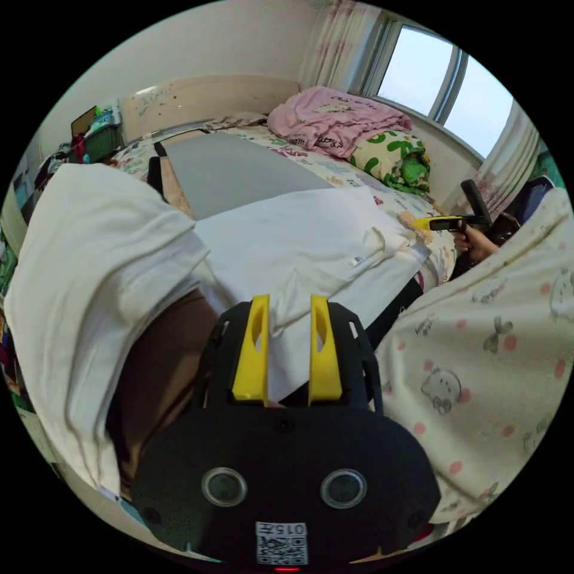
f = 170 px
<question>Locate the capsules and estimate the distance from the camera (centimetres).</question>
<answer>Not found</answer>
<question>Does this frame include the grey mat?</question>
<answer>Yes</answer>
